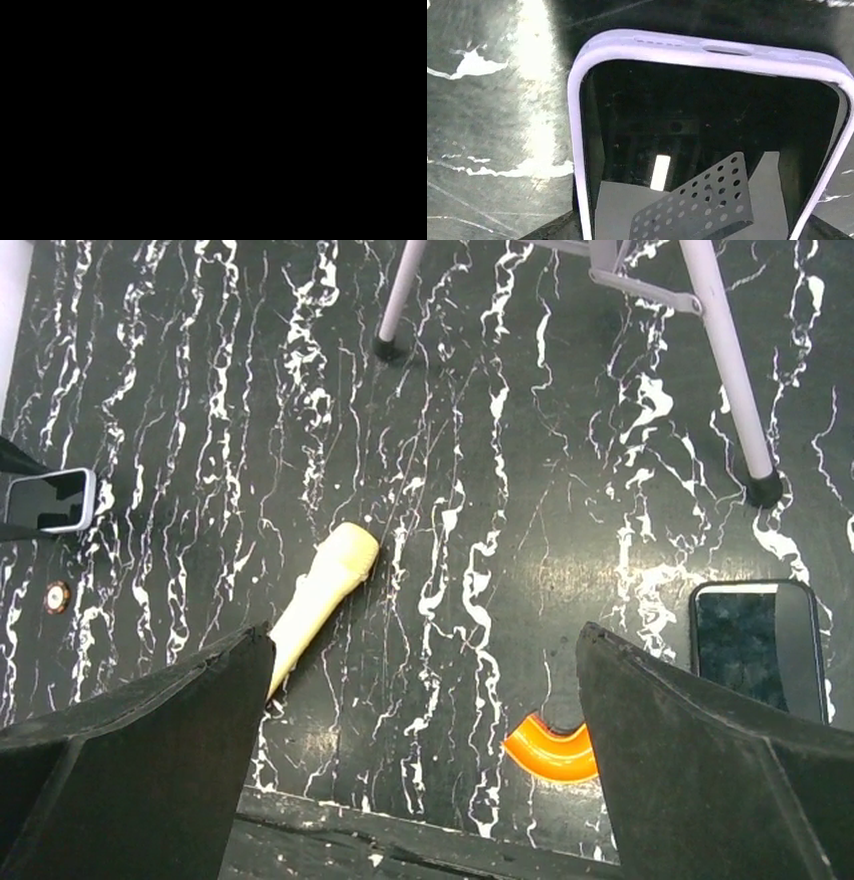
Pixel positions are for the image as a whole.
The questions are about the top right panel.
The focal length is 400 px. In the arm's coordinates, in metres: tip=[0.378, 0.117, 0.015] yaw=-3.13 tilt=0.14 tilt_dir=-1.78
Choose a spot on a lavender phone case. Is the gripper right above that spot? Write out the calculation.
Lavender phone case: pixel (712, 50)
Spot straight below the gripper: (688, 220)
Error right in the picture ≈ 0.005 m
Error up in the picture ≈ 0.071 m
Picture right, in the arm's axes = (cos(yaw), sin(yaw)) = (cos(-3.13), sin(-3.13)) = (-1.000, -0.012)
Picture up, in the arm's axes = (-sin(yaw), cos(yaw)) = (0.012, -1.000)
Move = error right * picture right + error up * picture up = 0.005 * (-1.000, -0.012) + 0.071 * (0.012, -1.000) = (-0.004, -0.071) m
New position = tip + move = (0.378, 0.117) + (-0.004, -0.071) = (0.374, 0.046) m
Distance to move = sqrt((-0.004)^2 + (-0.071)^2) = 0.071 m
Lined up (within 0.02 m)? 0.071 >= 0.02, so no
